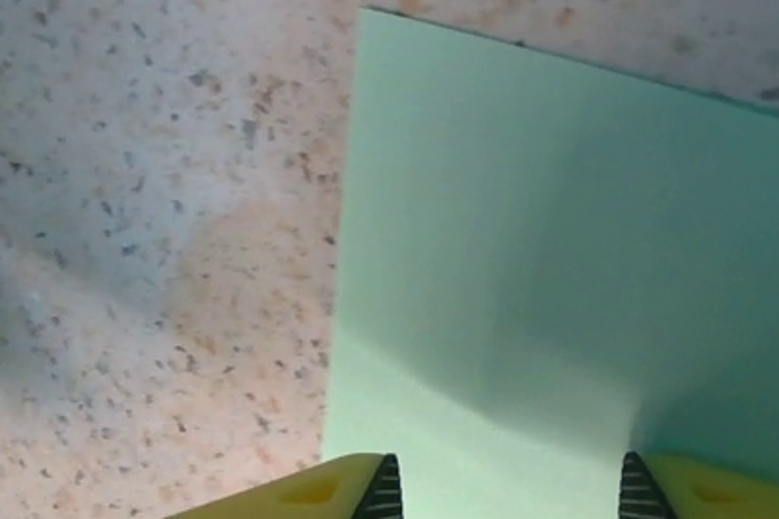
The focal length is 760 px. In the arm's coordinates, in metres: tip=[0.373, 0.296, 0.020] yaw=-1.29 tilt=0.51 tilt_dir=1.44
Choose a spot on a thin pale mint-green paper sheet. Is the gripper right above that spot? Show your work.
Thin pale mint-green paper sheet: at (595, 263)
Going straight down, the gripper lands at: (542, 453)
Gap right in the picture ~ 0.007 m
Gap up in the picture ~ 0.028 m
Picture right, in the arm's axes = (cos(yaw), sin(yaw)) = (cos(-1.29), sin(-1.29)) = (0.277, -0.961)
Picture up, in the arm's axes = (-sin(yaw), cos(yaw)) = (0.961, 0.277)
Move = gap right * picture right + gap up * picture up = 0.007 * (0.277, -0.961) + 0.028 * (0.961, 0.277) = (0.029, 0.001) m
Goal = tip + move = (0.373, 0.296) + (0.029, 0.001) = (0.402, 0.297) m
Length of the move = sqrt(0.029**2 + 0.001**2) = 0.029 m
Lined up (within 0.02 m)? 0.029 >= 0.02, so no
